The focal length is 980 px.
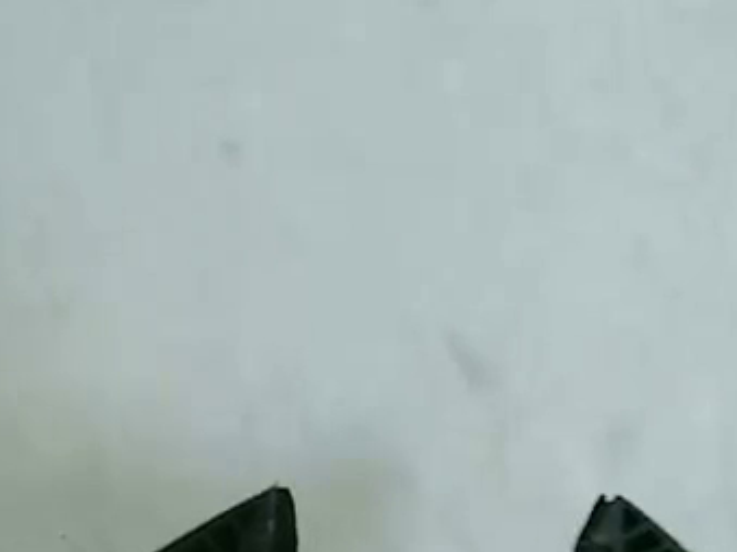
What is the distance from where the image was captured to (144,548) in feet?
0.63

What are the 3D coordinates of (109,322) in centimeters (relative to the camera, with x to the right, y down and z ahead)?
(-5.5, 1.0, 20.8)

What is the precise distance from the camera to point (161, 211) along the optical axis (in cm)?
21.4

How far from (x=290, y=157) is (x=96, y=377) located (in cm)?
6.2

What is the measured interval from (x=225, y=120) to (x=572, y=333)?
0.291 feet

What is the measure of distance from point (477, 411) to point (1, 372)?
10.1 centimetres

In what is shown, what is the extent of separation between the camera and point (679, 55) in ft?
0.69

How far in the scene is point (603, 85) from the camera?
0.21m

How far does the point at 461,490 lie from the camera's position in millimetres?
189

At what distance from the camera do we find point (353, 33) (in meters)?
0.22

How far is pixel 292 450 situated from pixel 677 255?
8.6cm

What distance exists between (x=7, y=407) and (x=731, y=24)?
171 mm

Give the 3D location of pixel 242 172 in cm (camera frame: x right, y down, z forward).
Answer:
(-2.7, -2.2, 21.5)

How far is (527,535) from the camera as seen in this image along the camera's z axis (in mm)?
185

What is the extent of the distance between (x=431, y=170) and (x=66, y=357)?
0.09 m

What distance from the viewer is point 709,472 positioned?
0.18 m

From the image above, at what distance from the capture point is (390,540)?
0.19m

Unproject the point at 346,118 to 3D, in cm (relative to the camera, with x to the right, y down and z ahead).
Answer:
(-0.5, -3.4, 21.6)
